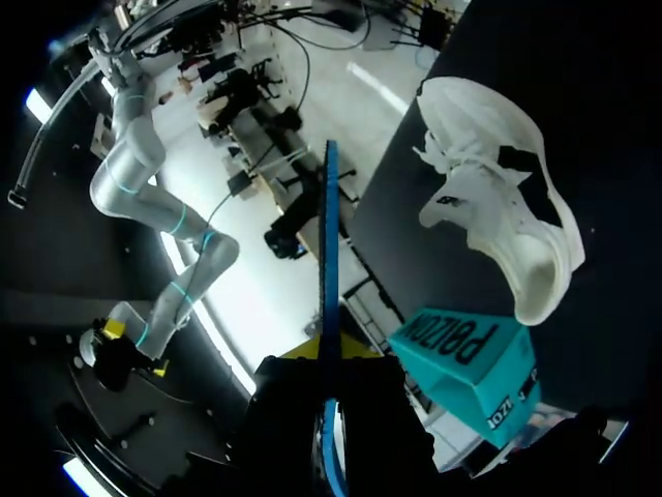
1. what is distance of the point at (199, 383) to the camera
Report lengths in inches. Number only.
91.5
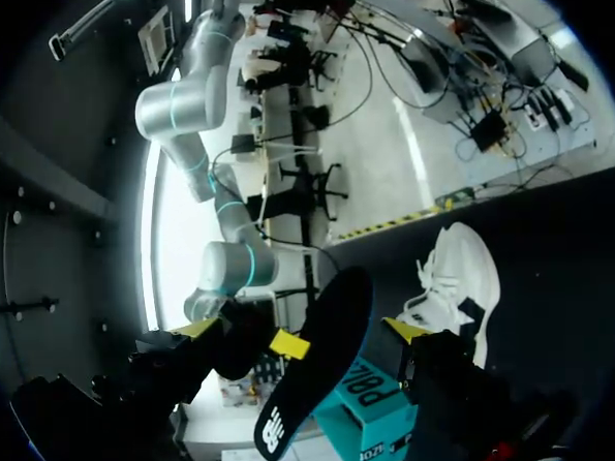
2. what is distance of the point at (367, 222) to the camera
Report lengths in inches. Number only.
75.7
